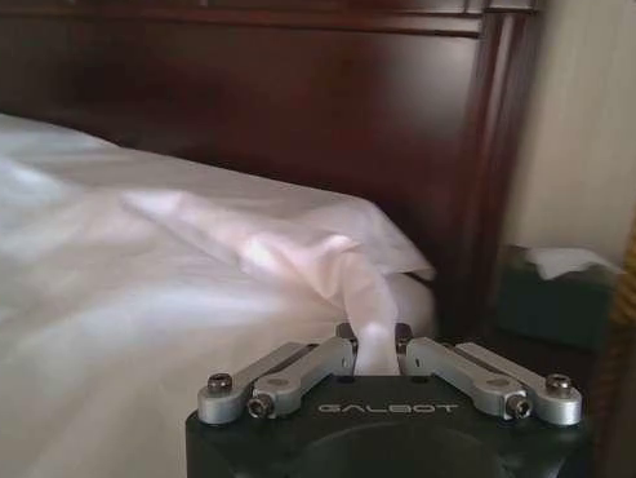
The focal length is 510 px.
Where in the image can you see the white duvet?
[134, 291]

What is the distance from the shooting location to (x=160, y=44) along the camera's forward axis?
112.7 cm

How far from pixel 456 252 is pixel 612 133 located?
0.307m

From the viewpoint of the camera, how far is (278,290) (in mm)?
591

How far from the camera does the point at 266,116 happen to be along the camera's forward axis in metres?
1.010

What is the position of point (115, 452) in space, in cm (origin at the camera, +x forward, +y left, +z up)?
(38.6, 14.9, -15.7)

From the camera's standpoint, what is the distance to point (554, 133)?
0.804m

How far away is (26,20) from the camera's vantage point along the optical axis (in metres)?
1.375

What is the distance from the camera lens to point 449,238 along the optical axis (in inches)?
33.32

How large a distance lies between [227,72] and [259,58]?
0.292ft

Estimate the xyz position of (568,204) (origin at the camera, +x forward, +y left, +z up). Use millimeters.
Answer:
(816, -417, 57)

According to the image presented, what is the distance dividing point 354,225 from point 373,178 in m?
0.194

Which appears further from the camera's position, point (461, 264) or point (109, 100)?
point (109, 100)

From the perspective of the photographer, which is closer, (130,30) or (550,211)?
(550,211)

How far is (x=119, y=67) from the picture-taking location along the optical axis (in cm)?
121.3

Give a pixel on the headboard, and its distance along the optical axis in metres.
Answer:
[263,71], 0.990 metres

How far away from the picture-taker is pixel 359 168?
92.1 centimetres

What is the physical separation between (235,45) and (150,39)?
0.832 ft
